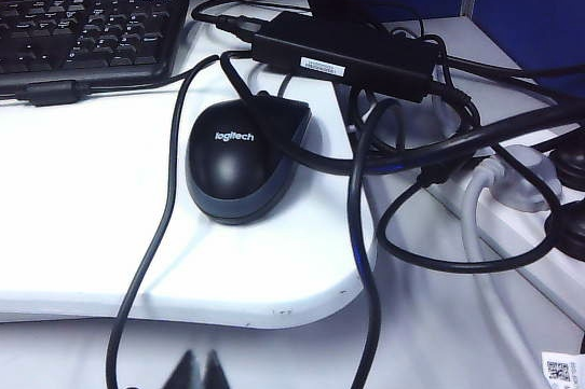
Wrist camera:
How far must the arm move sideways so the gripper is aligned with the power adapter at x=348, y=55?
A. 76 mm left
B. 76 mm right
B
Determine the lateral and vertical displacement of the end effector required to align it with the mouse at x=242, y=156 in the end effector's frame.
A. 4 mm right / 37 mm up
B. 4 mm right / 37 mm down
B
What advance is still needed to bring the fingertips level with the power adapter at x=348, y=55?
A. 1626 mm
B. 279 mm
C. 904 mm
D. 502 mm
B
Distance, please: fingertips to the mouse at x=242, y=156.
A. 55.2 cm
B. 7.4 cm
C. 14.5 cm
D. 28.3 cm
C
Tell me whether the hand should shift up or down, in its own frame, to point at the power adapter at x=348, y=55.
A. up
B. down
B
